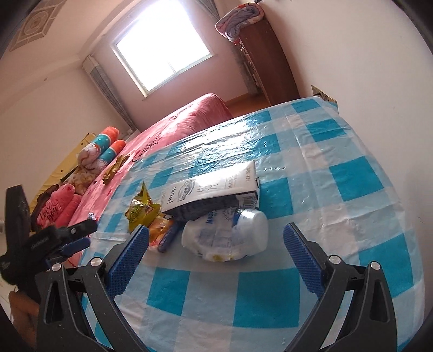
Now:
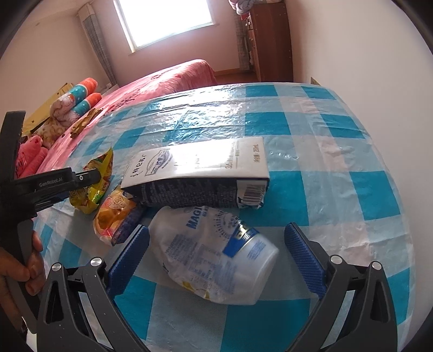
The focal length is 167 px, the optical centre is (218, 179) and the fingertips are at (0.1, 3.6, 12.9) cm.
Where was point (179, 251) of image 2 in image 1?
[206, 239]
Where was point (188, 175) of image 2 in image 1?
[206, 196]
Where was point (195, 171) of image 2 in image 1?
[209, 193]
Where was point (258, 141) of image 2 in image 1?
[250, 165]
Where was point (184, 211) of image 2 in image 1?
[203, 217]
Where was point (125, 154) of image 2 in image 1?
[161, 190]
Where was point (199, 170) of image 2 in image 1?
[212, 192]
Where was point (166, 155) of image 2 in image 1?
[189, 185]
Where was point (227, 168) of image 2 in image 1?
[229, 188]
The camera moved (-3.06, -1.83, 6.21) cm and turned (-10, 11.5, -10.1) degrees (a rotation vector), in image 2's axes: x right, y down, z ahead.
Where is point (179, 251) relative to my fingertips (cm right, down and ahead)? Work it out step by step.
Match in image 1: (206, 239)
Lens distortion: small
Corrected for the turn = (206, 239) rotated by (10, -11.5, 10.1) degrees = (165, 204)
Disparity in y = 204 - 251 = -47 px
Pixels from centre = 204 - 179 = 25 px
Depth = (focal length * move down - pixels from centre * move ahead) / disparity = (167 * (-1.83) - 25 * 6.21) / (-47) = (-305.61 - 155.25) / (-47) = -460.86 / (-47) = 9.8 cm
Right of the camera ~ -2.5 cm
Down from the camera ~ 4.7 cm
From the fingertips = (right, down, depth) - fingertips = (-2.5, 4.7, 9.8) - (0.1, 3.6, 12.9) = (-2.6, 1.1, -3.1) cm
Is that point where the fingertips would close? maybe
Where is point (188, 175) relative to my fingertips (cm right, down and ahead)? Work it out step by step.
Match in image 1: (206, 196)
Lens distortion: small
Corrected for the turn = (206, 196) rotated by (10, -11.5, 10.1) degrees = (171, 161)
Disparity in x = 171 - 188 = -17 px
Pixels from centre = 171 - 218 = -47 px
Depth = (focal length * move right - pixels from centre * move ahead) / disparity = (167 * (-3.06) - (-47) * 6.21) / (-17) = (-511.02 - (-291.87)) / (-17) = -219.15 / (-17) = 12.9 cm
Right of the camera = (x - centre x) * depth / focal length = (188 - 218) * 12.9 / 167 = -2.3 cm
Down from the camera = (y - centre y) * depth / focal length = (175 - 179) * 12.9 / 167 = -0.3 cm
From the fingertips = (right, down, depth) - fingertips = (-2.3, -0.3, 12.9) - (0.1, 3.6, 12.9) = (-2.4, -3.9, 0.0) cm
Is that point where the fingertips would close? no
